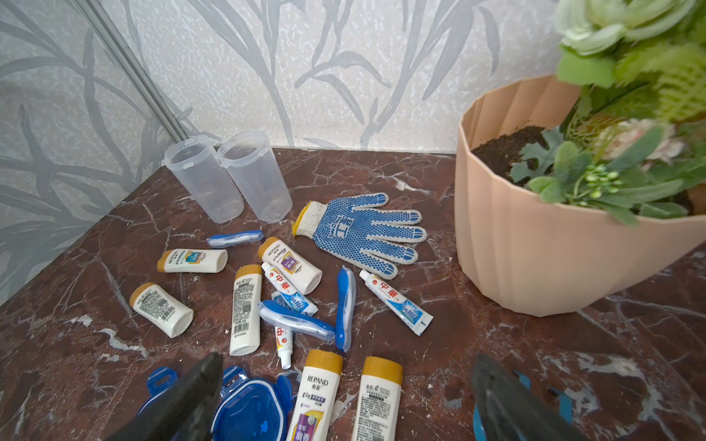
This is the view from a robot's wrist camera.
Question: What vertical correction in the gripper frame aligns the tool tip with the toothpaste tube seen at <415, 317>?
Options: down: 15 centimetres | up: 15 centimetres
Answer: down: 15 centimetres

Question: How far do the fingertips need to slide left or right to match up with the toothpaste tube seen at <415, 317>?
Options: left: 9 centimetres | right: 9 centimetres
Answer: right: 9 centimetres

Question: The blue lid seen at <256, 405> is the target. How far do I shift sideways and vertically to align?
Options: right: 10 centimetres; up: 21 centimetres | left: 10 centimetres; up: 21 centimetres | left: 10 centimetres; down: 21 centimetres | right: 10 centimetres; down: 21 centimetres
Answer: left: 10 centimetres; down: 21 centimetres

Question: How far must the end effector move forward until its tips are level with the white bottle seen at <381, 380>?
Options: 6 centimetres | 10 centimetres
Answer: 10 centimetres

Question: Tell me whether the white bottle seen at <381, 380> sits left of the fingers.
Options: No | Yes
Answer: No

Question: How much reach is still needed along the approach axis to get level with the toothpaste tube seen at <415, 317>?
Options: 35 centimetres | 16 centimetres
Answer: 16 centimetres

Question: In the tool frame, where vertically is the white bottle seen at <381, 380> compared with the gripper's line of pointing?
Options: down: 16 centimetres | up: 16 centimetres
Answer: down: 16 centimetres

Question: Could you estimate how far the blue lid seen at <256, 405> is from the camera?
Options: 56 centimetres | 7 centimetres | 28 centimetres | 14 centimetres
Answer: 28 centimetres

